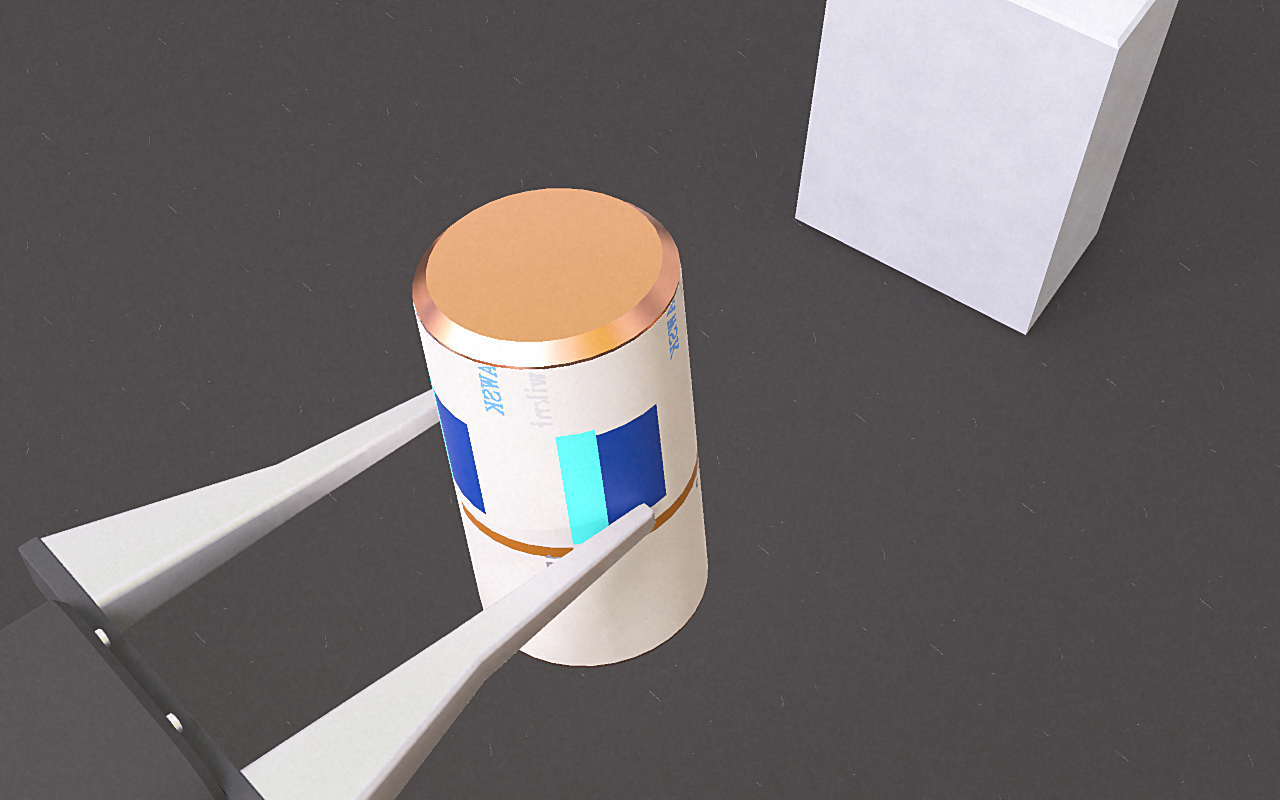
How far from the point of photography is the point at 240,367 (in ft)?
5.129

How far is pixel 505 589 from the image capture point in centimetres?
48.8

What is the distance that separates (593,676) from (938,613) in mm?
279

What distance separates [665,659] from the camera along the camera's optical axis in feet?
4.627

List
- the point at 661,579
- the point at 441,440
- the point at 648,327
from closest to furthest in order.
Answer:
1. the point at 648,327
2. the point at 661,579
3. the point at 441,440

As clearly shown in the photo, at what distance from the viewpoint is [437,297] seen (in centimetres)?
43.6

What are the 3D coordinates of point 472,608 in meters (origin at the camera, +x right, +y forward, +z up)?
(-0.132, 1.432, -0.164)

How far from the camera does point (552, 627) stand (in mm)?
490

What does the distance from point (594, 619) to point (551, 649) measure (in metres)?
0.019

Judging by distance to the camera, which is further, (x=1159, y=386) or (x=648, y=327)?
(x=1159, y=386)

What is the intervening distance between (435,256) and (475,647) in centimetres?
9.6

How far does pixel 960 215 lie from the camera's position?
60.89 inches

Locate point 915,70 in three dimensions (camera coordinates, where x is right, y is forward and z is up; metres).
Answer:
(0.221, 1.461, 0.264)

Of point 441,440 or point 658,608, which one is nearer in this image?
point 658,608

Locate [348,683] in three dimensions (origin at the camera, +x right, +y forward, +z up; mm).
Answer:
(-223, 1391, -217)

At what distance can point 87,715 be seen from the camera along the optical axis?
1.345ft

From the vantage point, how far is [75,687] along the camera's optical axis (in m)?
0.416

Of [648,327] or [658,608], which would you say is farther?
[658,608]

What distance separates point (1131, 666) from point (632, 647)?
1007 mm

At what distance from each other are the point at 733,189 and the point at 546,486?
127.4 centimetres

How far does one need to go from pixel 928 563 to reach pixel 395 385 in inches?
18.63

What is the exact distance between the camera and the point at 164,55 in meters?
1.783

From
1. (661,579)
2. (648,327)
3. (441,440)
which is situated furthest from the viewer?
(441,440)
